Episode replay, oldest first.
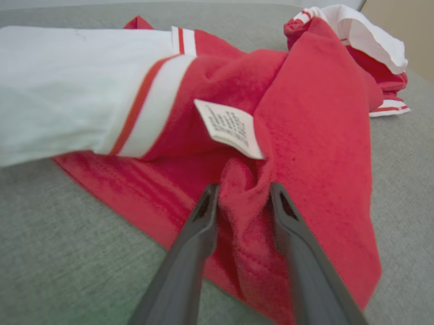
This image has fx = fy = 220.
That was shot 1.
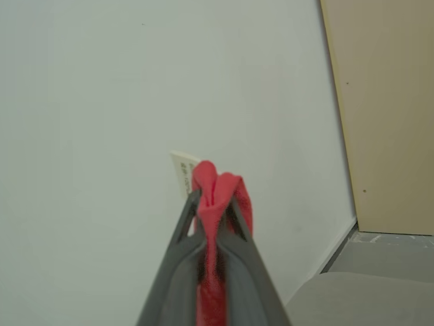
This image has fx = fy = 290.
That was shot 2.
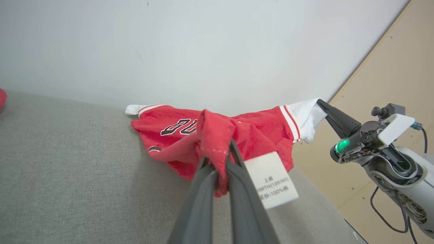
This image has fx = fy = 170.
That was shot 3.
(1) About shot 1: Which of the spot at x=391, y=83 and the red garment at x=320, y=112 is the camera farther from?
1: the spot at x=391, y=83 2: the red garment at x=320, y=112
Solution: 1: the spot at x=391, y=83
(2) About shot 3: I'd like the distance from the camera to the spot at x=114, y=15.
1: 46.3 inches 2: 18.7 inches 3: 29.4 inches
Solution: 2: 18.7 inches
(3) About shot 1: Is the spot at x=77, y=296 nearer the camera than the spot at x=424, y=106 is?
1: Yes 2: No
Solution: 1: Yes
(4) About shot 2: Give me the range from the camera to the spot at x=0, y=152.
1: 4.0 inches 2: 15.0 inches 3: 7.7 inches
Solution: 2: 15.0 inches
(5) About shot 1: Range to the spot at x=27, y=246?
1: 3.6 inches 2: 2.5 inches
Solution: 1: 3.6 inches
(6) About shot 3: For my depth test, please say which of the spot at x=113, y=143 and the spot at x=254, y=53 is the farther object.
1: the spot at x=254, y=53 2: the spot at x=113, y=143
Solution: 1: the spot at x=254, y=53
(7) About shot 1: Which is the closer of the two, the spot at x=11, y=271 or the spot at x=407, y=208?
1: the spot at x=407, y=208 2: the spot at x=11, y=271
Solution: 2: the spot at x=11, y=271
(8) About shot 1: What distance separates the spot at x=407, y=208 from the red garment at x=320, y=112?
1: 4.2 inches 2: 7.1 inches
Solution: 1: 4.2 inches
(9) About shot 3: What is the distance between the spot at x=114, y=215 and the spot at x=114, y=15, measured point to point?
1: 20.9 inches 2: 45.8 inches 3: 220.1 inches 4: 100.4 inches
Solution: 1: 20.9 inches
